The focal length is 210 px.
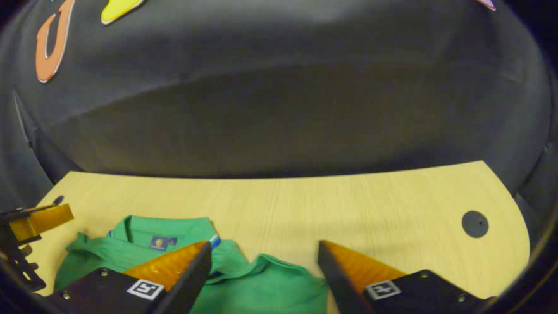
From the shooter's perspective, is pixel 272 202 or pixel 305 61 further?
pixel 272 202

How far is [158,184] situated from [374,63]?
392mm

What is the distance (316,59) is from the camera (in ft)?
0.657

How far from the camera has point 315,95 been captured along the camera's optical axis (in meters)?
0.231

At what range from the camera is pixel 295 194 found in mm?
271

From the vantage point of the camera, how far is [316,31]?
0.179 metres

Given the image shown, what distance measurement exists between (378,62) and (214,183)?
302mm

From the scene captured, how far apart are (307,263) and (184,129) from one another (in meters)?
0.255

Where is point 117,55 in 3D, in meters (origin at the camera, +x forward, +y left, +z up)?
(0.197, 0.241, 0.177)

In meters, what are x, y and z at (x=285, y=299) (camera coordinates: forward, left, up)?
(0.147, -0.010, -0.151)

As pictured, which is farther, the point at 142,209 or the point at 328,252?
the point at 142,209

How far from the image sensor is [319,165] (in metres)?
0.302

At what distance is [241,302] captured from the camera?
144 millimetres

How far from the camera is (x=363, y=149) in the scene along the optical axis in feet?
0.914

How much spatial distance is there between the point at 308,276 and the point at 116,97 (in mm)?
387

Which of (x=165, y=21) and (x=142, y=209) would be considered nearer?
(x=165, y=21)

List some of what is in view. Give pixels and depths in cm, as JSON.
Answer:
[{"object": "collar", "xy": [154, 226], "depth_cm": 22.5}]

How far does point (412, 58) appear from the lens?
18.4cm
